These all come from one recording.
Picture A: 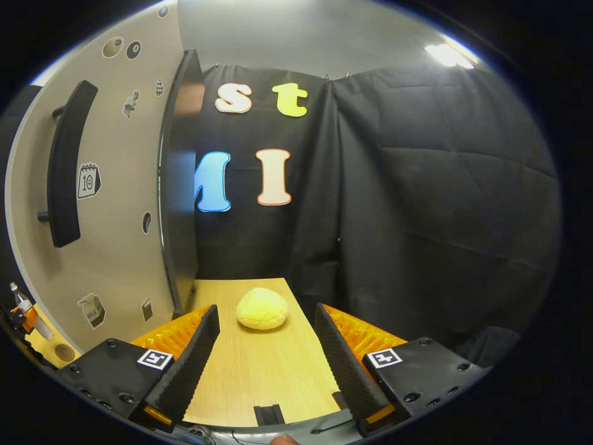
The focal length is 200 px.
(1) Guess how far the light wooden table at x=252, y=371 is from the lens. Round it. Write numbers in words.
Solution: Thirty-three centimetres
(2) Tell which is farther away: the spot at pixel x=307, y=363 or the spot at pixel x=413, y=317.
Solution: The spot at pixel x=413, y=317
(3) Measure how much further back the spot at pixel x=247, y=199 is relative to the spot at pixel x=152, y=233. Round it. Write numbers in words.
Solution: Fifty-seven centimetres
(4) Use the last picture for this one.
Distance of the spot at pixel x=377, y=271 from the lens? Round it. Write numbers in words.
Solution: Eighty-nine centimetres
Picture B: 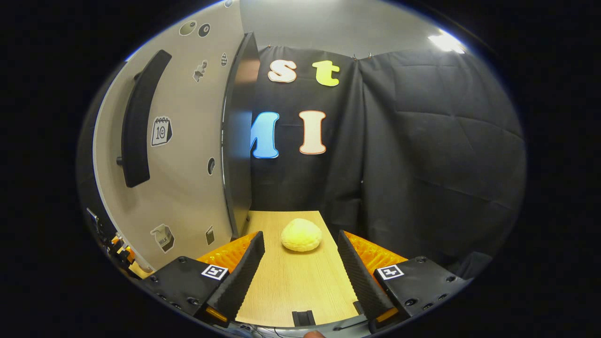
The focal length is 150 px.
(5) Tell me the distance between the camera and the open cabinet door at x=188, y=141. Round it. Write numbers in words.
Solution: Twenty centimetres
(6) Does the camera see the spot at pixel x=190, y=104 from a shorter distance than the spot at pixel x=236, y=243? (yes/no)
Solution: No
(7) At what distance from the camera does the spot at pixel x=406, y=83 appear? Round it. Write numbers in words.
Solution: Sixty centimetres
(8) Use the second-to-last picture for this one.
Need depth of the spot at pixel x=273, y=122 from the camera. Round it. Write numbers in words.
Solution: Ninety-two centimetres
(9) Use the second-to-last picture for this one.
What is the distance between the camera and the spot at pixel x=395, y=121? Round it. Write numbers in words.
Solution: Seventy-seven centimetres
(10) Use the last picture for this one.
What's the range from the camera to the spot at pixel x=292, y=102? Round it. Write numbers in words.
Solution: Eighty-five centimetres
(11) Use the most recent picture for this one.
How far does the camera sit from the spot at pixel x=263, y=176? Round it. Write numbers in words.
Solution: Eighty-five centimetres
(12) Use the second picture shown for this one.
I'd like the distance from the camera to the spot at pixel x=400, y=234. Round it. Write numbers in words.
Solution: Seventy-one centimetres
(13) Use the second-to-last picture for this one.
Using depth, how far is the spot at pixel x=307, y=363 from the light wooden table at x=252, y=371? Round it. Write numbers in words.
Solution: Fourteen centimetres
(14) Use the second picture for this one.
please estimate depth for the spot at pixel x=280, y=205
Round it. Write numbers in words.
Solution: Ninety-one centimetres
